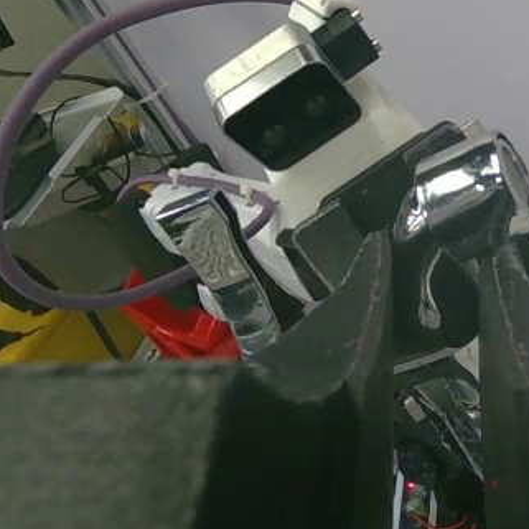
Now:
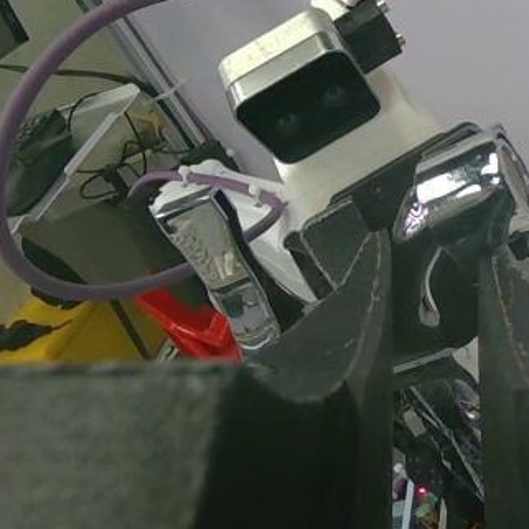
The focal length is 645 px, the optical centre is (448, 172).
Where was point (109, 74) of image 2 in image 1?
[91, 78]
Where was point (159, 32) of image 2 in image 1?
[142, 35]
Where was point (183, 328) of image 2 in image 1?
[167, 331]
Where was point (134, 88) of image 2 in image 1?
[117, 91]
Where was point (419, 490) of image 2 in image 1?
[409, 484]
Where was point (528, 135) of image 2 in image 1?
[509, 136]
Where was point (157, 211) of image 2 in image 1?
[155, 213]
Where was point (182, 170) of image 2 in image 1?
[172, 173]
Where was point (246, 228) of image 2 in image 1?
[243, 228]
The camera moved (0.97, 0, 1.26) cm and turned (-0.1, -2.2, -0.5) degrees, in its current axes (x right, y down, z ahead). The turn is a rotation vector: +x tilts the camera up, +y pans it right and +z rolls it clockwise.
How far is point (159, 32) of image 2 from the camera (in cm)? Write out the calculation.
Match in image 1: (142, 35)
Lens distortion: small
With the camera's turn undone = (142, 35) rotated by (0.1, 2.2, 0.5) degrees = (173, 34)
Parallax in x = 173 - 159 = 14 px
Pixels from centre = 173 - 448 = -275 px
Depth = (focal length * move right - pixels from centre * move ahead) / parallax = (645 * 0.97 - (-275) * 1.26) / 14 = (625.65 - (-346.5)) / 14 = 972.15 / 14 = 69.4 cm
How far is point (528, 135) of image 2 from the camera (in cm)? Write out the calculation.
Match in image 1: (509, 136)
Lens distortion: small
With the camera's turn undone = (509, 136) rotated by (0.1, 2.2, 0.5) degrees = (534, 135)
Parallax in x = 534 - 528 = 6 px, too small to triangulate
Depth ~ 71.5 cm
